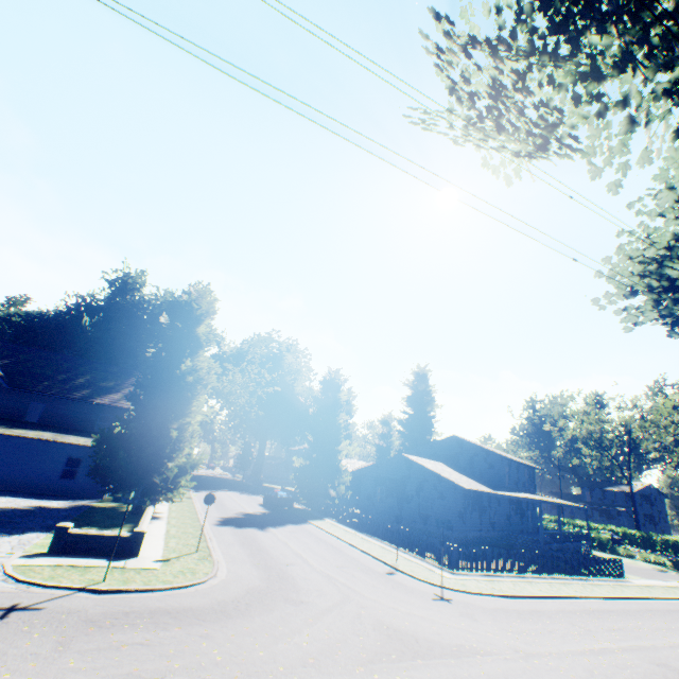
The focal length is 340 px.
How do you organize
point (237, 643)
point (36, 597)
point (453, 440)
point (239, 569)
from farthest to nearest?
point (453, 440) → point (239, 569) → point (36, 597) → point (237, 643)

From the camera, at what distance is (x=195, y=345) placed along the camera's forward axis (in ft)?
82.2

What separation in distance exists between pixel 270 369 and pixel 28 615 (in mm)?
60210

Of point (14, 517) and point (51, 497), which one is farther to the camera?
point (51, 497)

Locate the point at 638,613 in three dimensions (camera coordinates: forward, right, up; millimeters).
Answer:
(15547, 13676, -12559)

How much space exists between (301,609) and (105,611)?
531 centimetres

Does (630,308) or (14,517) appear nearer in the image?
(630,308)

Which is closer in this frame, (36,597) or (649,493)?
(36,597)

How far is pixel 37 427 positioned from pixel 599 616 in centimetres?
3733

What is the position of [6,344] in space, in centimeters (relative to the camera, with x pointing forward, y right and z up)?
(3250, -3184, -46)

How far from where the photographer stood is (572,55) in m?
5.41

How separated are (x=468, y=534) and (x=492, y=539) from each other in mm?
8442

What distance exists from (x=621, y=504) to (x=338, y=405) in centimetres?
6692

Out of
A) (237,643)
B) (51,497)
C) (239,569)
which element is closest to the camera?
(237,643)

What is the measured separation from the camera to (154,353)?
973 inches

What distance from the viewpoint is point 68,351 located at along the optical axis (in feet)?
139

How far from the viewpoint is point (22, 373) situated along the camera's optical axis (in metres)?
29.7

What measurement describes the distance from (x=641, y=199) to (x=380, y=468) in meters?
29.5

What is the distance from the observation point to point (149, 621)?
27.7 ft

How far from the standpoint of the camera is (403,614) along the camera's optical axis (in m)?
11.2

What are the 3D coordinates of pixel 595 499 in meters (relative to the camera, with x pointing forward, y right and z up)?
(71.56, 54.01, -33.66)

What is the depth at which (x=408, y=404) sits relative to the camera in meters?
63.0

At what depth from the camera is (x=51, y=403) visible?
2884 centimetres
